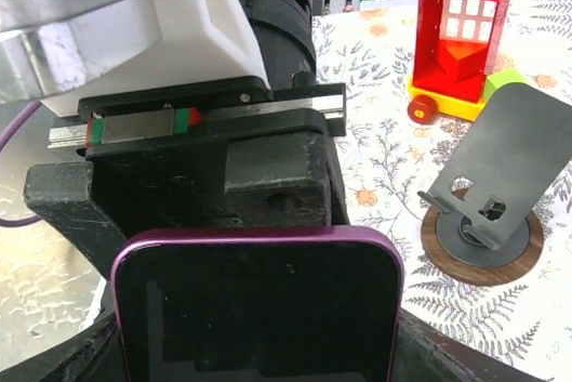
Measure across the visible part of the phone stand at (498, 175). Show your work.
Real size ≈ 14.6 cm
Endpoints: (458, 278), (533, 88)
Size in the image = sqrt((533 - 458)^2 + (278 - 88)^2) = 204 px
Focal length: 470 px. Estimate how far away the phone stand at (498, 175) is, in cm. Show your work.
Distance from the camera = focal length * real size / size in the image = 470 * 14.6 / 204 = 33.6 cm
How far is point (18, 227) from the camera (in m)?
0.506
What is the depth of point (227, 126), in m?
0.108
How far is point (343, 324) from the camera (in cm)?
11.7
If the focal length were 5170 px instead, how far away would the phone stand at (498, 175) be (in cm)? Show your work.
Distance from the camera = focal length * real size / size in the image = 5170 * 14.6 / 204 = 370.0 cm
